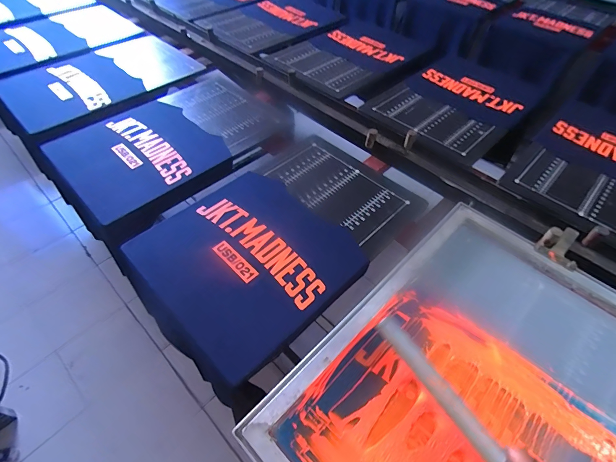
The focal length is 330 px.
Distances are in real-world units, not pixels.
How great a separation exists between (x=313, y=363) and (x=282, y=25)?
1399mm

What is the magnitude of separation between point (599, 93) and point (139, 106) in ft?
5.55

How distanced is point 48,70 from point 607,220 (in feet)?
5.47

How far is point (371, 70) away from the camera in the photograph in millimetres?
1204

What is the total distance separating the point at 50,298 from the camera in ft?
5.12

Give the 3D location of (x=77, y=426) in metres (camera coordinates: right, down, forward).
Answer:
(-0.842, 0.714, 1.200)

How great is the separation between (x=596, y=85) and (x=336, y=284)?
1.42m

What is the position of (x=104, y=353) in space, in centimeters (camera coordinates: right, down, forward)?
(-84.2, 50.4, 136.2)

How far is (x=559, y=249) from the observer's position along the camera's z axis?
0.68m

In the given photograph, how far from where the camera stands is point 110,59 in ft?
3.87

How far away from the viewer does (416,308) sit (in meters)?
0.62

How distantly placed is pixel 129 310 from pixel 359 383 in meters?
1.28

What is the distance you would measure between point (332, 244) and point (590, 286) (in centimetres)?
51.0

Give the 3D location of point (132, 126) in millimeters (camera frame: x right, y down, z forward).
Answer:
(-502, -300, 943)

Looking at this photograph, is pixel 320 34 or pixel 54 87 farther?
pixel 320 34

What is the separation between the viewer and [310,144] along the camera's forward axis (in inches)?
36.17

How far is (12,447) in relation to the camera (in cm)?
110.6

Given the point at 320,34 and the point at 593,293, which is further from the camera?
the point at 320,34

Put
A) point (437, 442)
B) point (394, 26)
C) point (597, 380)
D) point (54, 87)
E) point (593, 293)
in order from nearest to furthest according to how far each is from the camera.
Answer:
point (437, 442) → point (597, 380) → point (593, 293) → point (54, 87) → point (394, 26)

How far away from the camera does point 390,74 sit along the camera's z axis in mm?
1178

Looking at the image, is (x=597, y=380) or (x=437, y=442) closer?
(x=437, y=442)

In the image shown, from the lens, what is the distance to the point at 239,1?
5.163ft

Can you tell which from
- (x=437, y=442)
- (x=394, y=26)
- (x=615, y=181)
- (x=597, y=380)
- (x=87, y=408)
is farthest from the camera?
(x=394, y=26)
